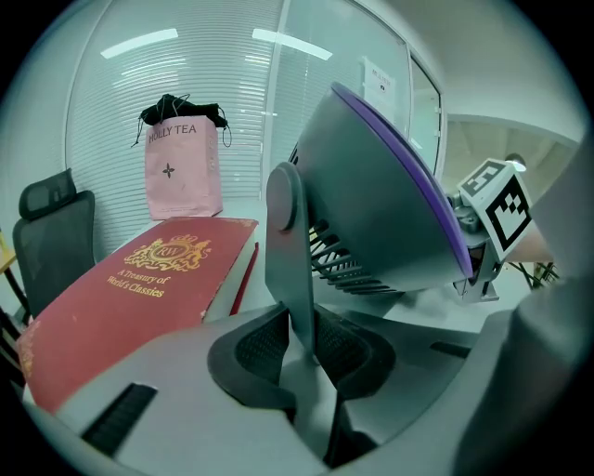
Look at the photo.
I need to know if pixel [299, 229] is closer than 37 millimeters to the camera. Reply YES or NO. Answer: NO
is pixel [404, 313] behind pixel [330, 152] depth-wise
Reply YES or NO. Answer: YES
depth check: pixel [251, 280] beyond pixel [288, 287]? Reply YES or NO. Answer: YES
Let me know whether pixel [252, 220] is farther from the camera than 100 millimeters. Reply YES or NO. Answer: YES
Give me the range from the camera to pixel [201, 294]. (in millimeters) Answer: approximately 78 millimeters
